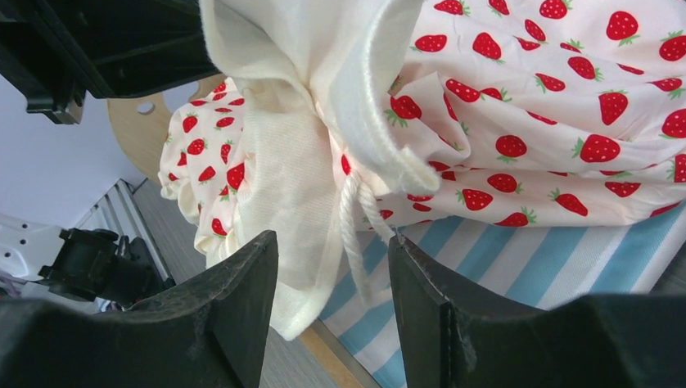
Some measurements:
How far does the camera sit from the spot at pixel (162,116)? Answer in a sentence.
The picture puts the spot at pixel (162,116) at a depth of 404 mm.
How far apart are the spot at pixel (332,338) and the spot at pixel (655,237) in real space, point to point? Answer in a sentence.
The distance of the spot at pixel (332,338) from the spot at pixel (655,237) is about 221 mm.
between the spot at pixel (337,256) and the spot at pixel (655,237) which is further from camera
Answer in a sentence.
Seen from the camera, of the spot at pixel (337,256) and the spot at pixel (655,237) the further one is the spot at pixel (655,237).
Given the spot at pixel (643,84) and the spot at pixel (332,338), return the one closer to the camera. Answer in a sentence.
Looking at the spot at pixel (643,84) and the spot at pixel (332,338), the camera sits closer to the spot at pixel (643,84).
Could you tell me how far apart the spot at pixel (420,47) and the spot at pixel (337,256) really are? Answer in a sentence.
As the crow flies, the spot at pixel (420,47) to the spot at pixel (337,256) is 119 mm.
does the camera sit more than 300 mm from the spot at pixel (398,85)
nope
Need depth of the spot at pixel (420,47) from the camera. Answer in a sentence.
The camera is separated from the spot at pixel (420,47) by 190 mm.
